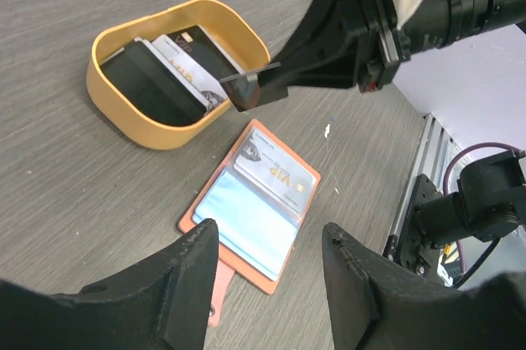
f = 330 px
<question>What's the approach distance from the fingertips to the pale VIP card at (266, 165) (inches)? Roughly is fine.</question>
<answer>6 inches</answer>
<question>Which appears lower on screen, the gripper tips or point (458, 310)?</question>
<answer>Point (458, 310)</answer>
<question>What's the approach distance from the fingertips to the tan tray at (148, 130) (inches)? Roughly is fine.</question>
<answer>5 inches</answer>
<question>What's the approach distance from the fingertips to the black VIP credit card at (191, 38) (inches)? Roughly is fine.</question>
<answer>10 inches</answer>
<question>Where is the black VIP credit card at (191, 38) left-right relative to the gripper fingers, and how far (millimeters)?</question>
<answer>Left: 84 millimeters</answer>
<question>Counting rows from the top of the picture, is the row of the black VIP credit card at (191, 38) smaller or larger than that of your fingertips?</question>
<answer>Smaller</answer>
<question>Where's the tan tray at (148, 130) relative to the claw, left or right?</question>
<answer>Left</answer>
